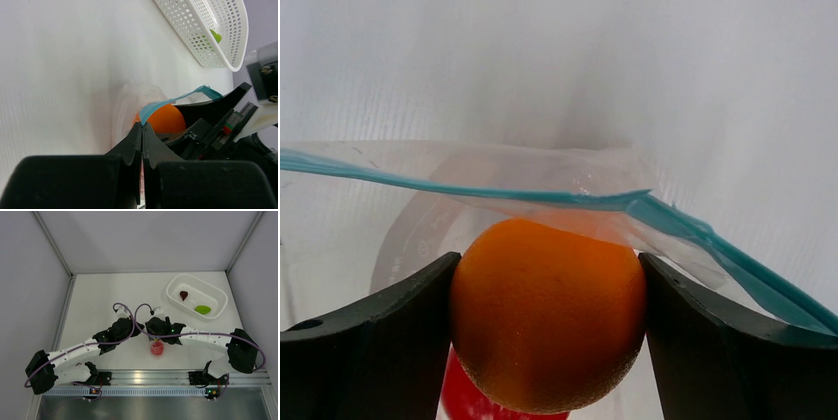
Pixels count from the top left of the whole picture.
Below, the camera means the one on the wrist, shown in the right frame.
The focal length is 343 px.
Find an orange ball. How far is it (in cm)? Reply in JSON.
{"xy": [548, 325], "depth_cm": 10.0}
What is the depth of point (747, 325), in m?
0.07
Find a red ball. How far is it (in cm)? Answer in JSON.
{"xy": [467, 395], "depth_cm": 18.0}
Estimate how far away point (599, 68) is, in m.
0.21
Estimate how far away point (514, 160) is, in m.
0.22
